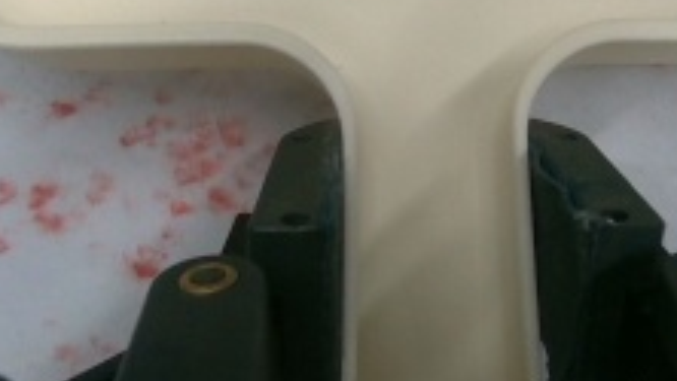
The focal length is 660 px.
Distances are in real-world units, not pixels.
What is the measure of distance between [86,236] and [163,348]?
65mm

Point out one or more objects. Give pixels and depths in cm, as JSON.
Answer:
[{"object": "cream dustpan", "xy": [440, 38], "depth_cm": 10.3}]

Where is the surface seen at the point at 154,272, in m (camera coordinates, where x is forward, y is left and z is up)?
(0.113, 0.031, -0.014)

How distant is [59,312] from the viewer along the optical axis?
0.114 metres

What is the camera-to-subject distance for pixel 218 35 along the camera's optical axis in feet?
0.296

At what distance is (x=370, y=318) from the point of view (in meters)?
0.096

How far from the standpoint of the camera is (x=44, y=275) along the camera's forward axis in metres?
0.115

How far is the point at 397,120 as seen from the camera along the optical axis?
0.102m

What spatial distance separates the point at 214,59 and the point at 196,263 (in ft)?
0.134

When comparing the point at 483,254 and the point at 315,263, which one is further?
the point at 483,254

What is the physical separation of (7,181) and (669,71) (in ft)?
0.372

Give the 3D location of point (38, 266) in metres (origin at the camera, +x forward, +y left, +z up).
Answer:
(0.115, 0.050, -0.013)

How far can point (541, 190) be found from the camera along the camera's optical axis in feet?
0.268

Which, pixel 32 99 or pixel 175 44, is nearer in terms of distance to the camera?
pixel 175 44

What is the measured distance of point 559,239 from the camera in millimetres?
75

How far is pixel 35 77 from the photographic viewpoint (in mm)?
119

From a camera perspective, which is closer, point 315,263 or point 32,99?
point 315,263

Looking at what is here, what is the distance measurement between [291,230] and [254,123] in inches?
1.93
